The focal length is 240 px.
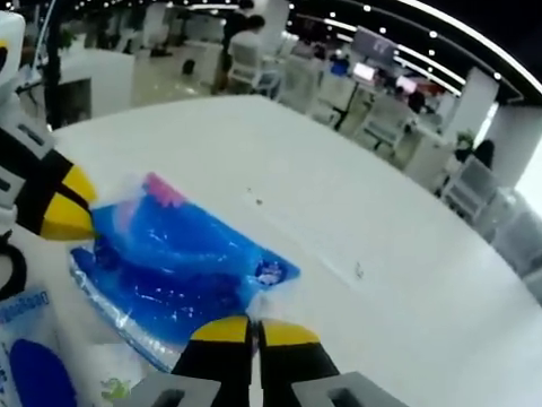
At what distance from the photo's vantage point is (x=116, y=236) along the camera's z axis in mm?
128

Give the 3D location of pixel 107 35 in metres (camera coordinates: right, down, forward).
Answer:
(-3.004, -3.280, 2.916)

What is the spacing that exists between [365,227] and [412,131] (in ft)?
8.761

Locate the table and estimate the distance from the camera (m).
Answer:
[394, 319], 0.285 m

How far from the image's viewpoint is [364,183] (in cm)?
58.6

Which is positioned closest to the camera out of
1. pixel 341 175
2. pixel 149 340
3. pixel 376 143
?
pixel 149 340

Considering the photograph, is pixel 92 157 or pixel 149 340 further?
pixel 92 157

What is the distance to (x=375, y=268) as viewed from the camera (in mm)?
357

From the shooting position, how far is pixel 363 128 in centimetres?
272.9

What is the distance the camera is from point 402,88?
4268mm

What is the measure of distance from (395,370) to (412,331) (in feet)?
0.246

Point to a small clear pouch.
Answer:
[113,373]

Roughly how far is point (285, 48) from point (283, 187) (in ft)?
10.999

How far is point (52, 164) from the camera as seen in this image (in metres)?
0.107

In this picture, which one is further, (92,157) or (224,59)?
(224,59)

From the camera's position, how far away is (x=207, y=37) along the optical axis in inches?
155.94

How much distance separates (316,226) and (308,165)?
0.705ft

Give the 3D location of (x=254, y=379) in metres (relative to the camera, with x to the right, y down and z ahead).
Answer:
(-0.013, 0.170, 0.187)

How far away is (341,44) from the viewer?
3.678 m
